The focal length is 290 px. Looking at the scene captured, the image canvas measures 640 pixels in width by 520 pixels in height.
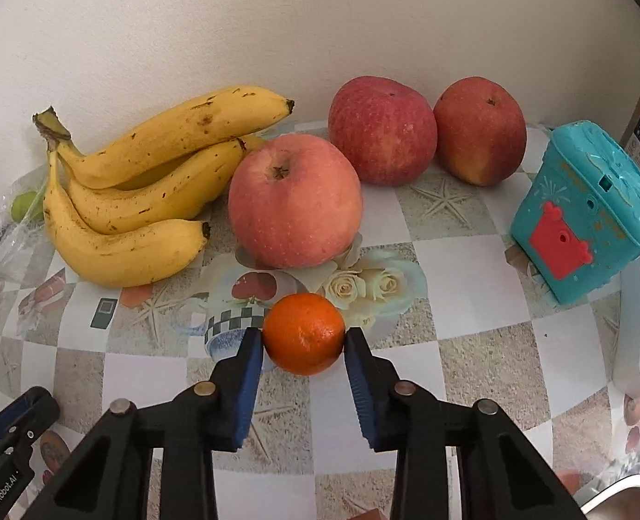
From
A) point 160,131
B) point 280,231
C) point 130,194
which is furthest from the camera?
point 130,194

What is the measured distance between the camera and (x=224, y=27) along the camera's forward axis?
15.2 centimetres

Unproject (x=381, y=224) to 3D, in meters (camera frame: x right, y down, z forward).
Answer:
(0.038, -0.022, 0.173)

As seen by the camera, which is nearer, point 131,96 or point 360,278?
point 360,278

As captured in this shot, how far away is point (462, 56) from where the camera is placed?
176 mm

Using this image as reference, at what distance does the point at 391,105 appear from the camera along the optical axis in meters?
0.147

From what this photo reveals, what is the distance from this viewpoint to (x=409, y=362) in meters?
0.128

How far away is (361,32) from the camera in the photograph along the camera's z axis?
0.165 meters

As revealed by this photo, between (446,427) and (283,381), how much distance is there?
8.4cm

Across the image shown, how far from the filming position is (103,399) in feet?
0.405

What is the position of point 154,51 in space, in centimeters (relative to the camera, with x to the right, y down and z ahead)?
(-13.0, -17.2, 15.4)

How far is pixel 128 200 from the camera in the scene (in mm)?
167

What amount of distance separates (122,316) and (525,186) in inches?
12.50

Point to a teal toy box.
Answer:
[584, 209]

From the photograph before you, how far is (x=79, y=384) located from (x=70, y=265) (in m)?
0.089

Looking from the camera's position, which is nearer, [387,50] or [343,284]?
[343,284]

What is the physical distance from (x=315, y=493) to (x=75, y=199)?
261 mm

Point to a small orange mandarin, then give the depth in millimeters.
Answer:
(304, 333), 111 millimeters

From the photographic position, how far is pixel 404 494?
0.041 meters
